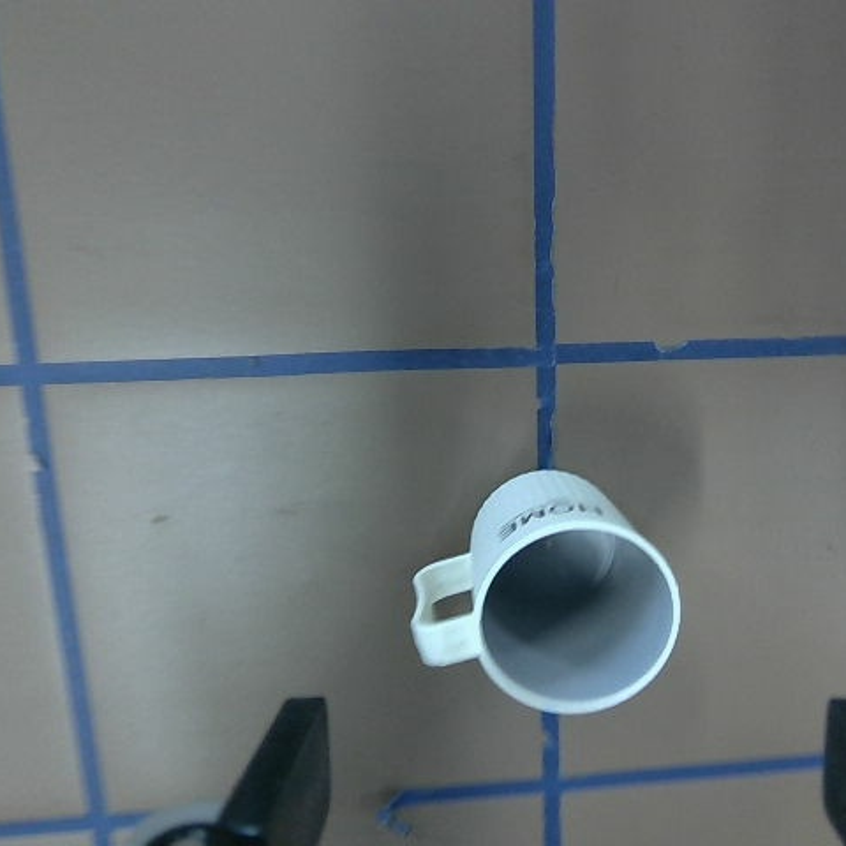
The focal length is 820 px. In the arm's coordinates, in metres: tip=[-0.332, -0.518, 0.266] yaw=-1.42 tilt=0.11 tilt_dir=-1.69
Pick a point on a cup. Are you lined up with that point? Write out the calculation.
Cup: pixel (559, 653)
Spot straight below the gripper: (481, 469)
Offset right in the image ≈ 0.030 m
Offset up in the image ≈ -0.076 m
Image right, in the arm's axes = (cos(yaw), sin(yaw)) = (cos(-1.42), sin(-1.42)) = (0.150, -0.989)
Image up, in the arm's axes = (-sin(yaw), cos(yaw)) = (0.989, 0.150)
Move = offset right × image right + offset up × image up = 0.030 × (0.150, -0.989) + (-0.076) × (0.989, 0.150) = (-0.071, -0.041) m
New position = tip + move = (-0.332, -0.518) + (-0.071, -0.041) = (-0.403, -0.559) m
Length of the move = √((-0.071)² + (-0.041)²) = 0.082 m
Lined up (within 0.02 m)? 0.082 ≥ 0.02, so no
